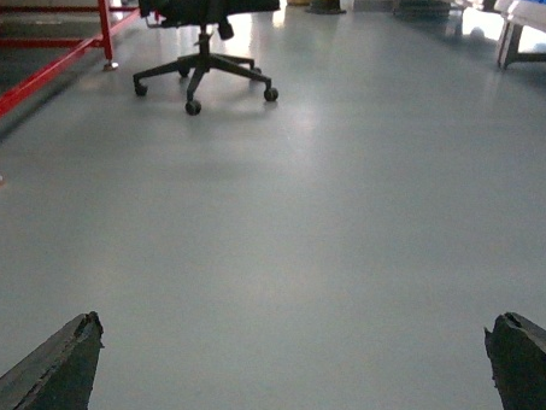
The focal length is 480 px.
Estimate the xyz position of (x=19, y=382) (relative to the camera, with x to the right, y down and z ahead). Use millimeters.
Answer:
(-41, 29, 75)

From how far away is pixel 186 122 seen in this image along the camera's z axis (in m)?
1.90

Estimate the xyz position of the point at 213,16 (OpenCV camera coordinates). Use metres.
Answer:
(-0.231, -0.731, 1.872)

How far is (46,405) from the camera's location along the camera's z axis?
78 millimetres

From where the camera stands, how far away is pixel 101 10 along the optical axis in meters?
2.46

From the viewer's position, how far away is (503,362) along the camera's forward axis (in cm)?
9.5

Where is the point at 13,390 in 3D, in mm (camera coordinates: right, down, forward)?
(-41, 29, 73)

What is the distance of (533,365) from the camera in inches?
3.36

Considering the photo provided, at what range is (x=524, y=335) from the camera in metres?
0.09

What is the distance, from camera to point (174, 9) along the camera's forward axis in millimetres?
1883

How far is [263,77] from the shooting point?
2.14 metres

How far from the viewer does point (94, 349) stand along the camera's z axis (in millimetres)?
99
